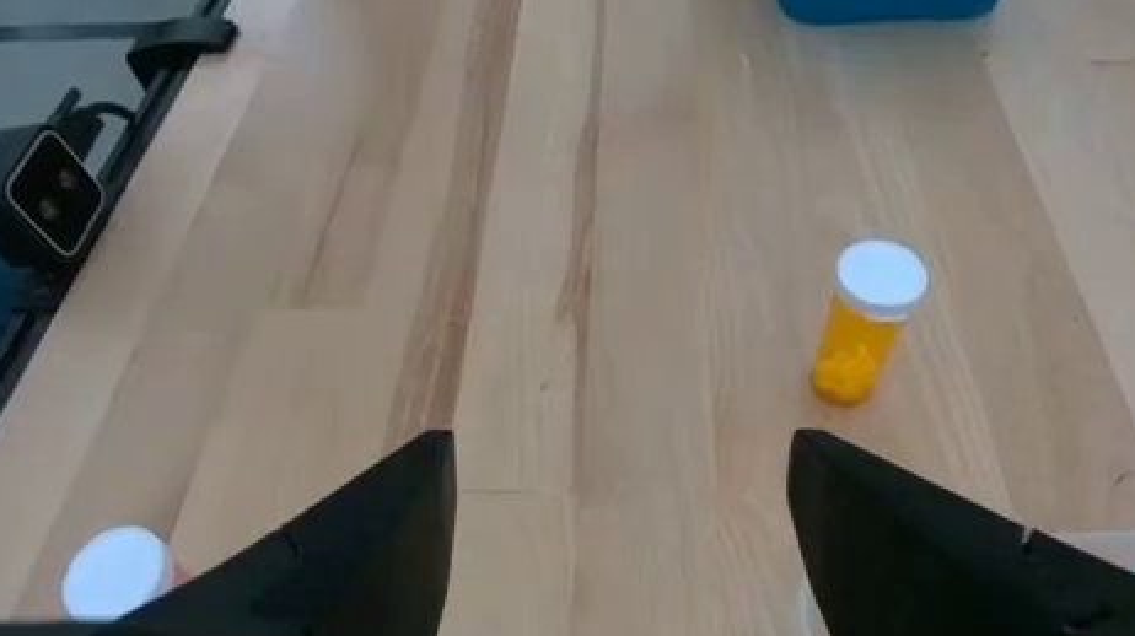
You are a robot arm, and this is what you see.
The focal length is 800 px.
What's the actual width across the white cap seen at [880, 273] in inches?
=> Roughly 1.0in.
